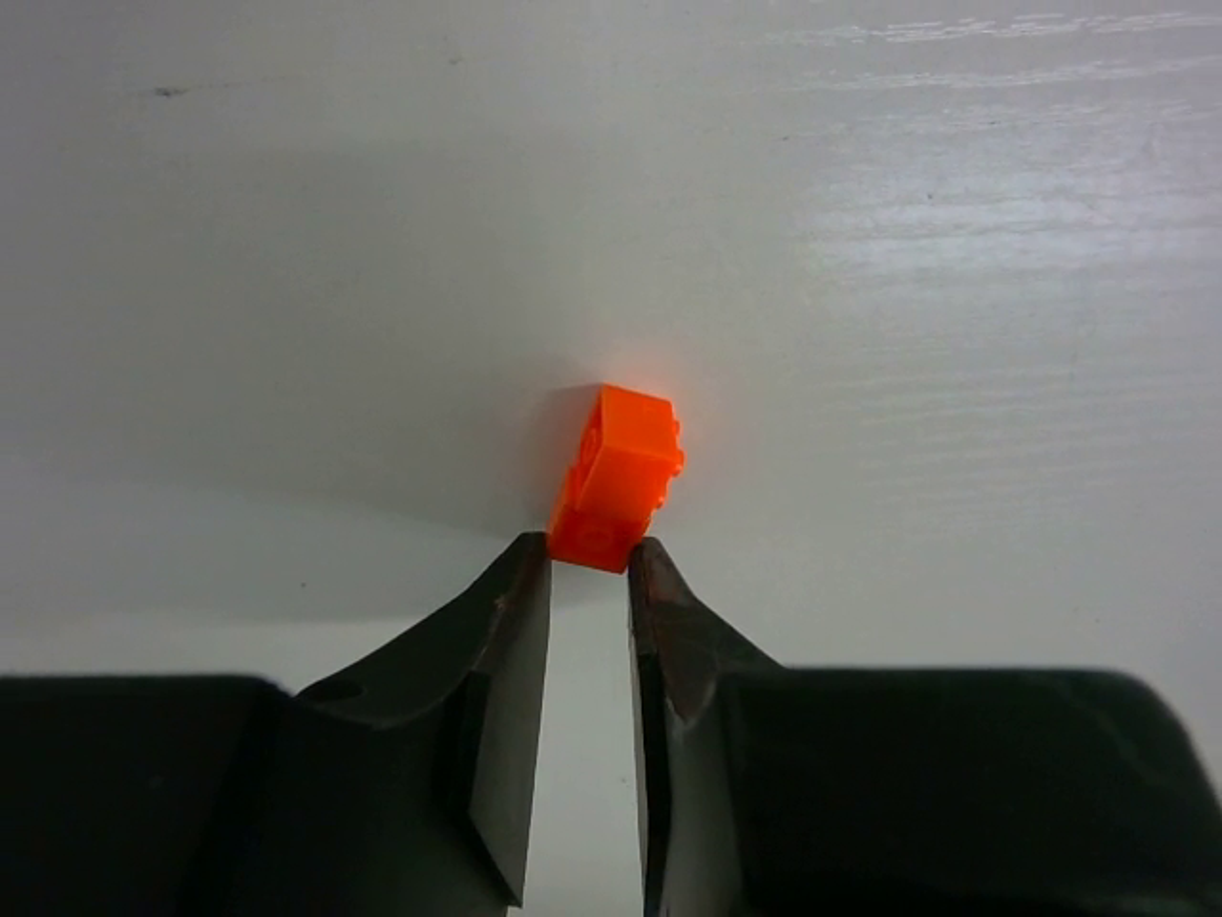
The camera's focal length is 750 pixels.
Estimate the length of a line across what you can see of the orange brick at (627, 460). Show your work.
Real span: about 3.3 cm
Endpoints: (588, 566), (651, 396)
Span in the image = sqrt((651 - 588)^2 + (566 - 396)^2) = 181 px
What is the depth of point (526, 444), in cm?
13.8
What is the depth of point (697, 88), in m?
0.098
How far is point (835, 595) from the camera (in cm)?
16.9
